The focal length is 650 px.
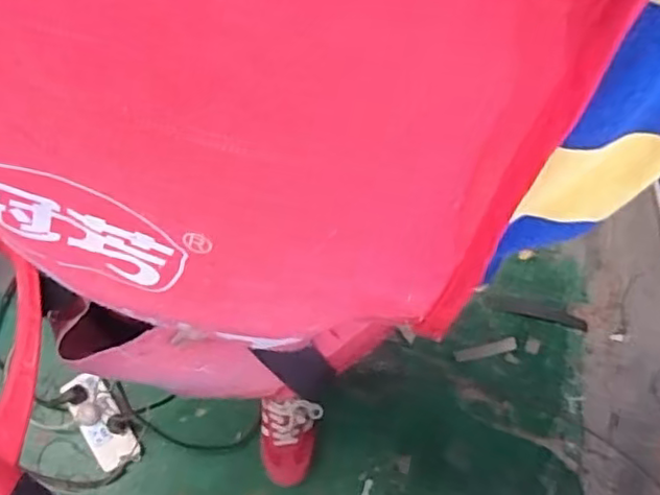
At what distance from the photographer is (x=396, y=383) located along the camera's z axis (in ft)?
4.101

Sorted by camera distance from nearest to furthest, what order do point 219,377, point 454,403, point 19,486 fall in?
1. point 19,486
2. point 219,377
3. point 454,403

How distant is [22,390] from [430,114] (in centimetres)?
27.6

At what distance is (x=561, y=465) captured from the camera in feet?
4.071

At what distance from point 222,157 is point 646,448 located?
1304mm

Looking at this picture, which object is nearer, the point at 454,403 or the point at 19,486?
the point at 19,486

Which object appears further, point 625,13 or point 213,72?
point 213,72

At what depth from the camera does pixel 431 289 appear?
24.8 cm

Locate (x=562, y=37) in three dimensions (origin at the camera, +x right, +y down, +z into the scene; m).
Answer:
(0.049, -0.046, 0.157)

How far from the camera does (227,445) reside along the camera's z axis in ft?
3.855

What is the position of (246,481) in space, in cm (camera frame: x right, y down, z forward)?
(-15.3, 41.8, 115.5)

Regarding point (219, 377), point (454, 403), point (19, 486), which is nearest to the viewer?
point (19, 486)

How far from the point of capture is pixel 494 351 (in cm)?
130.7

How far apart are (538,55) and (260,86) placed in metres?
0.064

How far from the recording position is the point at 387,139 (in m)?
0.180

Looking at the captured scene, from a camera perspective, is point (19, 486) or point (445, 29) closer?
point (445, 29)

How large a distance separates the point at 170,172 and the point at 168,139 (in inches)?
0.50

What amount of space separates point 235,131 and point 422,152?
50 millimetres

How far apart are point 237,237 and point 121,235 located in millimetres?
46

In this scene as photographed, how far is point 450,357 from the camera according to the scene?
1.286 meters

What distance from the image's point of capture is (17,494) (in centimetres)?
29.9

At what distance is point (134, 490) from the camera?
1108 millimetres

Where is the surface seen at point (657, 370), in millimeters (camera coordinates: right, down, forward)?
(581, 227, 1345)
